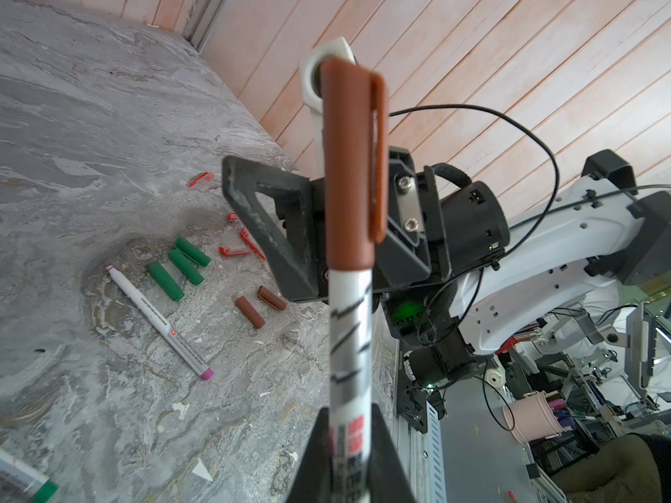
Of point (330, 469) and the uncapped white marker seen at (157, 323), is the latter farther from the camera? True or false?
True
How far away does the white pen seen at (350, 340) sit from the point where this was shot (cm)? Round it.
6
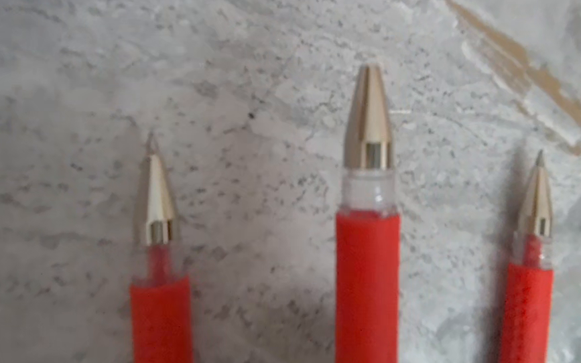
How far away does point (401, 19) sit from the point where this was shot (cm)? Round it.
10
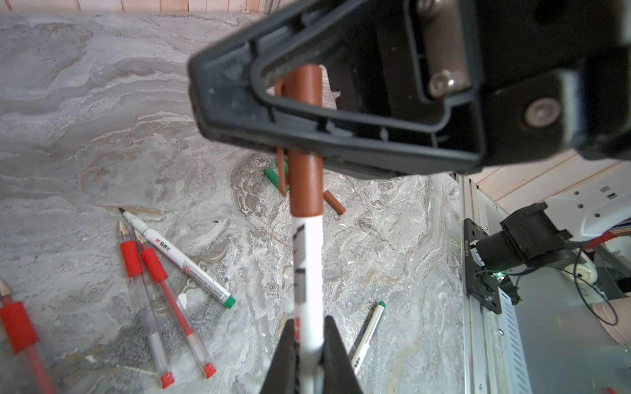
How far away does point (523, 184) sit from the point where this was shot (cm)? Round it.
61
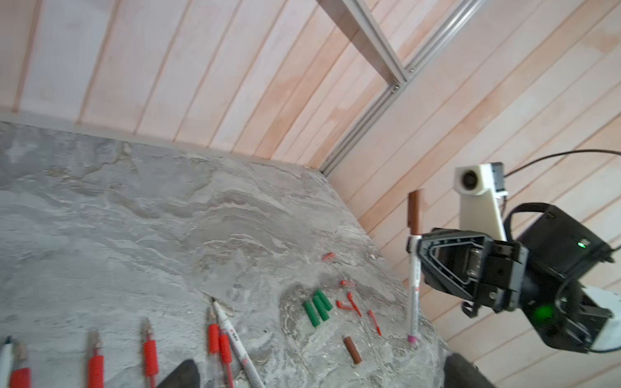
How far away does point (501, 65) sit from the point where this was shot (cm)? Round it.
71
